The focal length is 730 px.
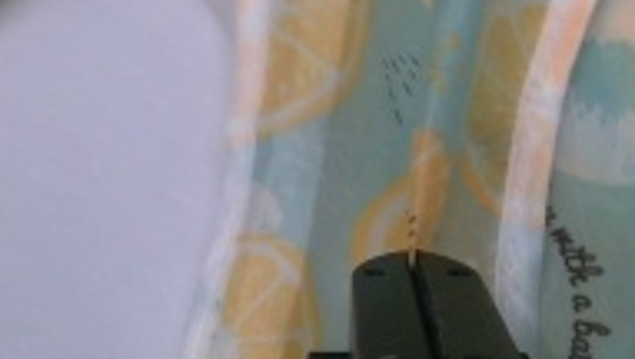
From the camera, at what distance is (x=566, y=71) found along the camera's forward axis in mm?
120

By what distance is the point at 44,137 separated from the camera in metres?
0.15

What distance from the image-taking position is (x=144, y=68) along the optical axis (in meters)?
0.15

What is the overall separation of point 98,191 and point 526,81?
8.1cm

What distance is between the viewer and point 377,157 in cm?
11.5

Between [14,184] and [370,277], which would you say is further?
[14,184]

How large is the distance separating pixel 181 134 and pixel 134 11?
0.04 meters

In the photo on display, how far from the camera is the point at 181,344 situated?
0.337 ft

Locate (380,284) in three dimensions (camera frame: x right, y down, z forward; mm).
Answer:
(8, 14, 92)

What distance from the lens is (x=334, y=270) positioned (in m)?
0.11

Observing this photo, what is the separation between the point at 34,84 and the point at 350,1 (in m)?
0.07

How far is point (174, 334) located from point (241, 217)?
0.02m

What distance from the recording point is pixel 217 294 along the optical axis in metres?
0.10

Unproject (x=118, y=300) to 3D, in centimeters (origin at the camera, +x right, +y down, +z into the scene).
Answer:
(-3.6, 2.2, 12.8)

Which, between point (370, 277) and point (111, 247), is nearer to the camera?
point (370, 277)

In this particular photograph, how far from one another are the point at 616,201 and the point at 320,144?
4.7cm

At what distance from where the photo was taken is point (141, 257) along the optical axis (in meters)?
0.13

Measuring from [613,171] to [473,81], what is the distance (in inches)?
1.07

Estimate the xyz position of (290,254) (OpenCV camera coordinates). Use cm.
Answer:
(-0.4, 1.1, 10.9)

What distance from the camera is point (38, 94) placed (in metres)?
0.15
